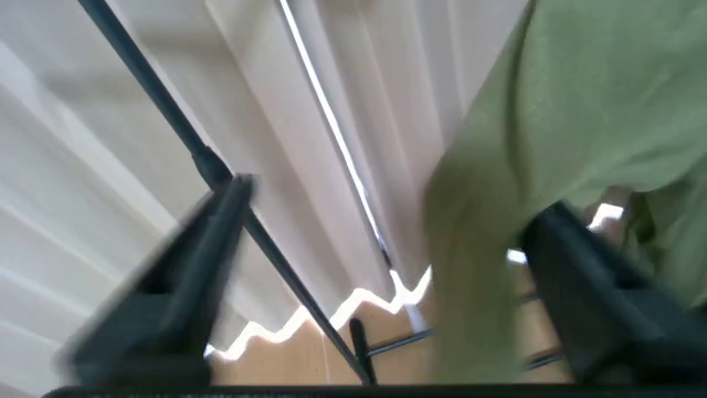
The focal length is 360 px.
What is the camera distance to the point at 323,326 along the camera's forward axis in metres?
0.737

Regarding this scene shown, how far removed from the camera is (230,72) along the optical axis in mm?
624

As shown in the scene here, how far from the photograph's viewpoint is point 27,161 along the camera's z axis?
641mm

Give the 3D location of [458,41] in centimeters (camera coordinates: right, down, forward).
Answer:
(20.4, -29.0, 66.4)

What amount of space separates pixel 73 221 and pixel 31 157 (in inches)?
6.27

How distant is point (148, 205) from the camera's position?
0.739 metres

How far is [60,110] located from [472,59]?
2.347 feet

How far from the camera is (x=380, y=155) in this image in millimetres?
778

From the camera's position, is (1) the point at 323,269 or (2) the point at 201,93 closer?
(2) the point at 201,93

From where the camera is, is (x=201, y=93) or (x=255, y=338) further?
(x=255, y=338)

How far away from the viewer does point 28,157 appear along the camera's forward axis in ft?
2.088

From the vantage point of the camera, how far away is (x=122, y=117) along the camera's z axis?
0.610 meters

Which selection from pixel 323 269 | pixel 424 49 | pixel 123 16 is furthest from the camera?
pixel 323 269

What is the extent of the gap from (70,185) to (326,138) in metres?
0.500

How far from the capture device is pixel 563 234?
4.80 inches

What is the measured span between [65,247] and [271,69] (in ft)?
1.982

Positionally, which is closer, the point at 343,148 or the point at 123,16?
the point at 123,16

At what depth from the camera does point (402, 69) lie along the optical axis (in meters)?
0.658

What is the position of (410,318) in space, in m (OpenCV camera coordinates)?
(0.190, 0.366, 1.105)

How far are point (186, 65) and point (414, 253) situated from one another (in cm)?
74.9

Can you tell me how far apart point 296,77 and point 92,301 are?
0.794 meters

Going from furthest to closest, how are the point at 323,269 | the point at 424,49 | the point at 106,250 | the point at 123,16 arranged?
the point at 323,269 → the point at 106,250 → the point at 424,49 → the point at 123,16

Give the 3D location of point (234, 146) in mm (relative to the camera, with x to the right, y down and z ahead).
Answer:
(-216, -100, 692)
